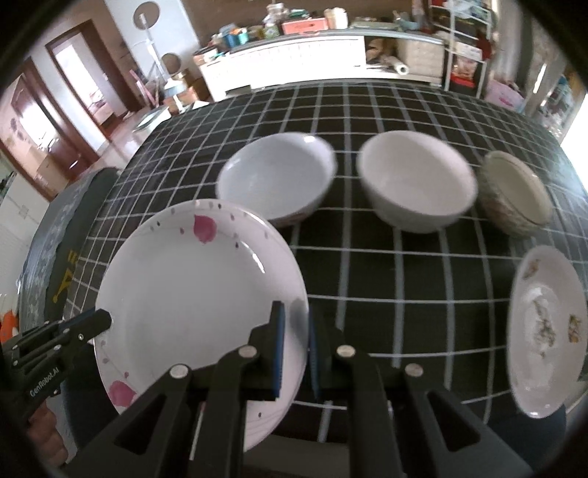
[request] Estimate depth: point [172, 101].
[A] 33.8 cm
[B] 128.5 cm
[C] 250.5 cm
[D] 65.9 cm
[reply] [B]
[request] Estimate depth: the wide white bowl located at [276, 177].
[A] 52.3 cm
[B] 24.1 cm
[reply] [B]
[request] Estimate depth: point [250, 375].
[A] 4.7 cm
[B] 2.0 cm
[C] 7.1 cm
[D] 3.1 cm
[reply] [C]
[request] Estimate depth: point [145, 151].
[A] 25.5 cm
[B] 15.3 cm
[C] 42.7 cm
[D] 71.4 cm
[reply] [C]
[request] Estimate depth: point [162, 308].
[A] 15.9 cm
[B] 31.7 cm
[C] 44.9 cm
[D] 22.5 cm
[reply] [A]
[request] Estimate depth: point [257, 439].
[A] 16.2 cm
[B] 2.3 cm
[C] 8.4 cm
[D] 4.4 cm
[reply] [C]
